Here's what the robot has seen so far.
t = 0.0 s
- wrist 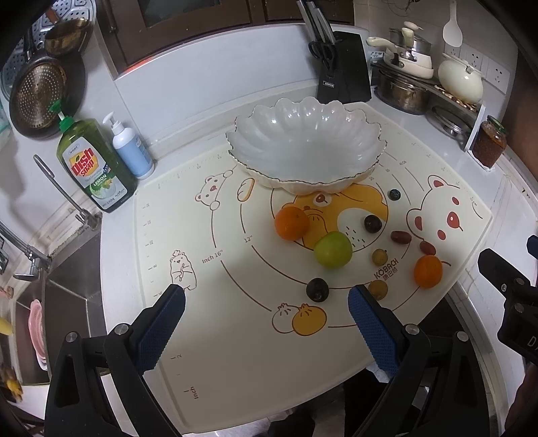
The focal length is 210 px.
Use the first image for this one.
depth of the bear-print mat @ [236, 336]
About 22.9 cm.

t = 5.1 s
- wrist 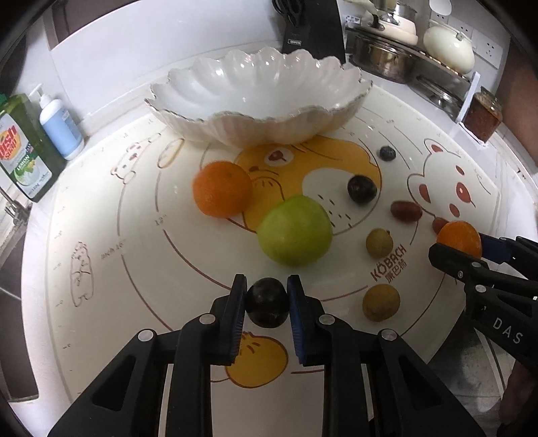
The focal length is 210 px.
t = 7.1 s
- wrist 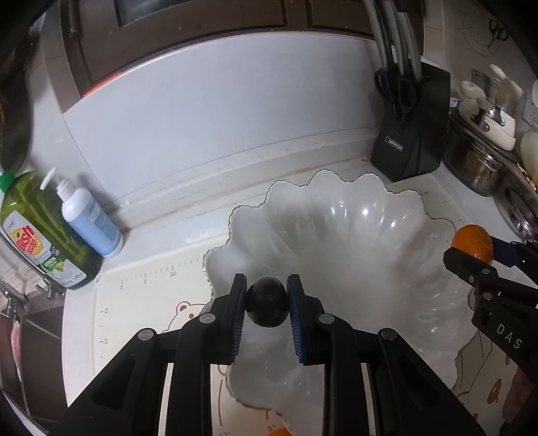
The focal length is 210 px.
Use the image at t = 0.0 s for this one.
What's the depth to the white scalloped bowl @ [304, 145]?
Its depth is about 39.2 cm.

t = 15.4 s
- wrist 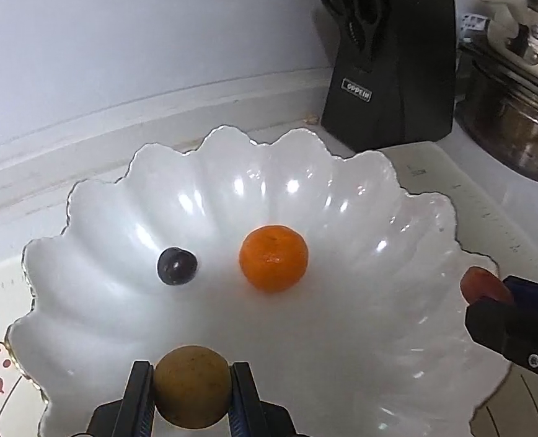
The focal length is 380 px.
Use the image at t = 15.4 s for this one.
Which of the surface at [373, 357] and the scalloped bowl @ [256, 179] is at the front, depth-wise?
It's the surface at [373, 357].

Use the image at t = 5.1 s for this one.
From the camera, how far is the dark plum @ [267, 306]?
About 10.6 cm from the camera.

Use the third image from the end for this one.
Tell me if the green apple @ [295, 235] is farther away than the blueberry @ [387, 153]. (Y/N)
N

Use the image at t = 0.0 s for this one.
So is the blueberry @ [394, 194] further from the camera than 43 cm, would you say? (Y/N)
N

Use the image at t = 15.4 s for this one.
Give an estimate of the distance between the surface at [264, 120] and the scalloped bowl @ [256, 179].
About 16.5 cm apart.

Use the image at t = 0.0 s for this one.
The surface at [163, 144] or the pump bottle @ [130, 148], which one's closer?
the pump bottle @ [130, 148]

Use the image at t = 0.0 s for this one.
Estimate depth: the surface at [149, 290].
I'd estimate 27.6 cm.

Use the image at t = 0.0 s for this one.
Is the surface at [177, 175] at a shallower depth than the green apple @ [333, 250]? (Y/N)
N

